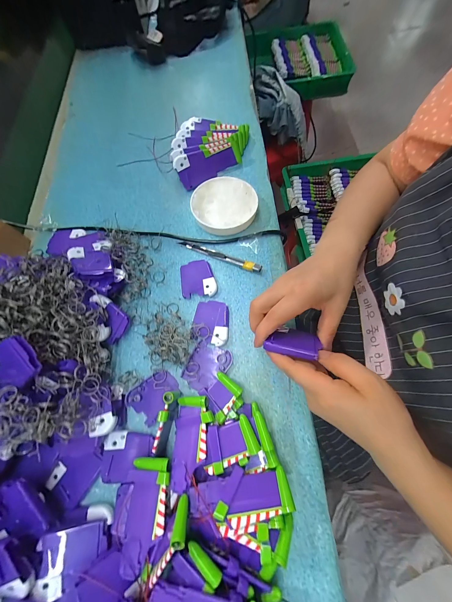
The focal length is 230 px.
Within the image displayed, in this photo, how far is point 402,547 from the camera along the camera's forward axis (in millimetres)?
461

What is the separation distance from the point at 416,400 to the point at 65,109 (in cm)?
80.3

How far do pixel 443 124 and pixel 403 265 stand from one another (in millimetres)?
150

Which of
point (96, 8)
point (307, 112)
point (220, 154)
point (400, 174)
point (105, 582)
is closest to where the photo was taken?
point (105, 582)

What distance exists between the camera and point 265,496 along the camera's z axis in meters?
0.226

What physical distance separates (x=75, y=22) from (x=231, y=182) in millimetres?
693

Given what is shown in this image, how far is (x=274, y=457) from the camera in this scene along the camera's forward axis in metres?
0.245

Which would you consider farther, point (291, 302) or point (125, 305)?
point (125, 305)

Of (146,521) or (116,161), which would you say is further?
(116,161)

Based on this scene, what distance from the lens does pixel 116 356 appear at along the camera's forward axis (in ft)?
1.068

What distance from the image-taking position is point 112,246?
356mm

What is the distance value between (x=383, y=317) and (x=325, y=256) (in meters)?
0.106

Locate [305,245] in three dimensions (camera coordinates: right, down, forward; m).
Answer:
(0.222, -0.157, 0.657)

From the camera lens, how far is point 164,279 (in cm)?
36.4

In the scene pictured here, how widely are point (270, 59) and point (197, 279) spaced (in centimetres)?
125.9

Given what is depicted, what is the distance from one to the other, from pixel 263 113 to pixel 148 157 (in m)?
0.474

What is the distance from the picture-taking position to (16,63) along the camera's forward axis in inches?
33.54

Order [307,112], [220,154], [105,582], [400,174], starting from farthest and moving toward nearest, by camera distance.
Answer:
[307,112]
[220,154]
[400,174]
[105,582]

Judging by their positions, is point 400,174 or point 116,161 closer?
point 400,174

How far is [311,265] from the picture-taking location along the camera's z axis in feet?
0.865

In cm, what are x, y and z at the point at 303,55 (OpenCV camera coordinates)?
(31.4, -99.5, 94.6)

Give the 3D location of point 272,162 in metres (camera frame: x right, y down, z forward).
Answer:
(0.160, -0.480, 0.810)

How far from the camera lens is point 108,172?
1.427 feet
